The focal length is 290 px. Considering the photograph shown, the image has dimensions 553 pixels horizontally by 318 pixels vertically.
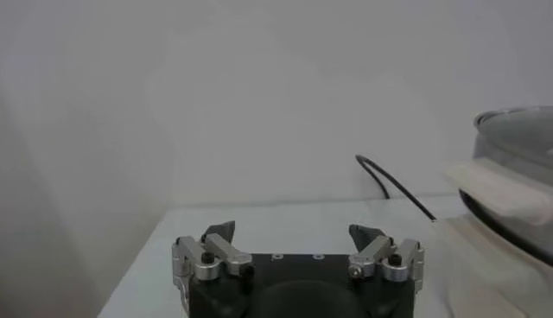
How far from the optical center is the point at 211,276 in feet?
0.470

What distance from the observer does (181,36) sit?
0.451 metres

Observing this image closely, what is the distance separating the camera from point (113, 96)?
0.467m

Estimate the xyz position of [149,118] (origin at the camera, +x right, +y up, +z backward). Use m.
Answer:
(-0.216, 0.076, -0.483)

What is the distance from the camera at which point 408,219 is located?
48.7cm

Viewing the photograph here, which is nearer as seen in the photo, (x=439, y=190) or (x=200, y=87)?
(x=200, y=87)

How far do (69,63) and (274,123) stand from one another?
34.0cm

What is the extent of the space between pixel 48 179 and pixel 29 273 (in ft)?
0.634

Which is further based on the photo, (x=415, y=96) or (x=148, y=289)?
(x=415, y=96)

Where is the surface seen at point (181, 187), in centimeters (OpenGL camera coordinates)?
(-17.4, -4.4, -52.4)

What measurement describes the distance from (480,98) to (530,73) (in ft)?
0.308

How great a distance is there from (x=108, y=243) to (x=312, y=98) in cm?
46.2

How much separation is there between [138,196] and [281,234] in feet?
0.892

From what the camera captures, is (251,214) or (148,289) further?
(251,214)

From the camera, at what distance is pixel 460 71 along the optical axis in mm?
500

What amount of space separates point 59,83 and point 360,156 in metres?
0.526

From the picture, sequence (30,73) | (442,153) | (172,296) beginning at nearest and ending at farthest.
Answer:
(172,296), (30,73), (442,153)

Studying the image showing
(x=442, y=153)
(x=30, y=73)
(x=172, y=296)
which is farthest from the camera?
(x=442, y=153)

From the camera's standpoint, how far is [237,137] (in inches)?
19.92

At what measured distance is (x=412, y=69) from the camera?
1.615 ft

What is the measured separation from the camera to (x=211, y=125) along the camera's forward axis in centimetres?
49.6

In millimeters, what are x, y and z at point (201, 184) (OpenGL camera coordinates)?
(-138, -38, -526)

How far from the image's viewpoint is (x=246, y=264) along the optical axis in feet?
0.485
